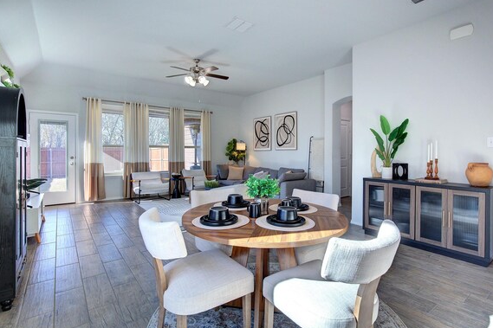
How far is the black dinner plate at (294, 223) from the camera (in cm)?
157.9
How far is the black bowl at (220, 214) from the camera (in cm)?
161.1
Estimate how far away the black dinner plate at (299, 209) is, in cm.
197.1
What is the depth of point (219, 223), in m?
1.589
